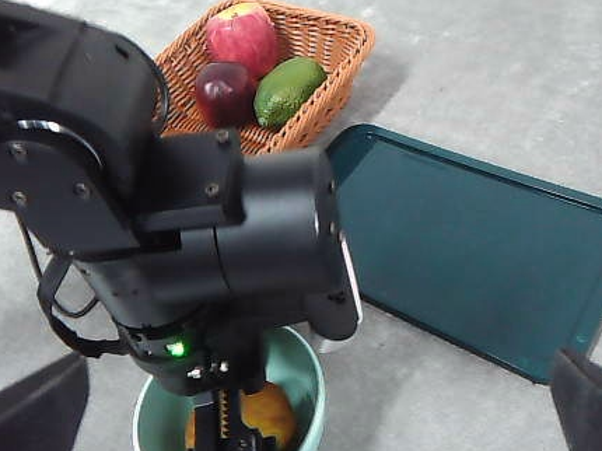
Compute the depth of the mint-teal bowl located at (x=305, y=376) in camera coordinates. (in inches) ~15.9 in.
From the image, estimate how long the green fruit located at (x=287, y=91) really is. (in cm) ~7.6 cm.
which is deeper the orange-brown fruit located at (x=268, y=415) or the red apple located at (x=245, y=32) The red apple.
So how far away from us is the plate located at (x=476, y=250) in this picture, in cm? ~48.3 cm.
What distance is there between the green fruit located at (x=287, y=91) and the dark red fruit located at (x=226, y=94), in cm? ~5.8 cm.
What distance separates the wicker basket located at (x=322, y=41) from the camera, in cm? ~62.0 cm.
